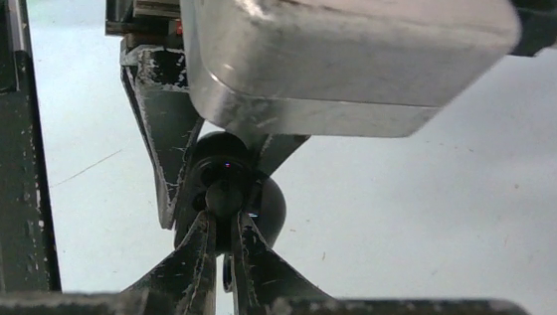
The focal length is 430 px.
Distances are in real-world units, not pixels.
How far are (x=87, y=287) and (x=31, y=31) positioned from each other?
261mm

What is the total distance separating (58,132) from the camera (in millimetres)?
390

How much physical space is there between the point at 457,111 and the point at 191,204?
37.8 centimetres

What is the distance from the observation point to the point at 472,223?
44.3 centimetres

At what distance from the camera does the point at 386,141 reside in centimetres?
46.3

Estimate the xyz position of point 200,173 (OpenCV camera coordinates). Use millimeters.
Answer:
(-29, 6, 155)

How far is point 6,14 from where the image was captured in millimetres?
398

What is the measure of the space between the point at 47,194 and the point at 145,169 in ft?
0.31

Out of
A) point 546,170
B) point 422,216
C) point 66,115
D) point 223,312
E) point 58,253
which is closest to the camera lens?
point 223,312

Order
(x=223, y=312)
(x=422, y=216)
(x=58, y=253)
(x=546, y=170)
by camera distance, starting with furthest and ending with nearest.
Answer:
(x=546, y=170) > (x=422, y=216) > (x=58, y=253) > (x=223, y=312)

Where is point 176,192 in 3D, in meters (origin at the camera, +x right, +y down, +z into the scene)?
(-0.043, 0.015, 0.175)

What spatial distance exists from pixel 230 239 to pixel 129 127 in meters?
0.33

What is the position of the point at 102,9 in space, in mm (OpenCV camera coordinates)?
(-181, -153, 425)

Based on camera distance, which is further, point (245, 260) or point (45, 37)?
point (45, 37)

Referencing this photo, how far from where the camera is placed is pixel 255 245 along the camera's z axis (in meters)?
0.11

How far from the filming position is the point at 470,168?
0.46m

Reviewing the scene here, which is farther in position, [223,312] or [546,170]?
[546,170]

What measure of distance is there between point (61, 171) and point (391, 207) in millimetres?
320

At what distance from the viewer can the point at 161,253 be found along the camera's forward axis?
1.256 ft

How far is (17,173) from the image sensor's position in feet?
1.22

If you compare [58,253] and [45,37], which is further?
[45,37]

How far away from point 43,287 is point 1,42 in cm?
24.0

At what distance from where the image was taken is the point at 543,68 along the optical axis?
19.60 inches
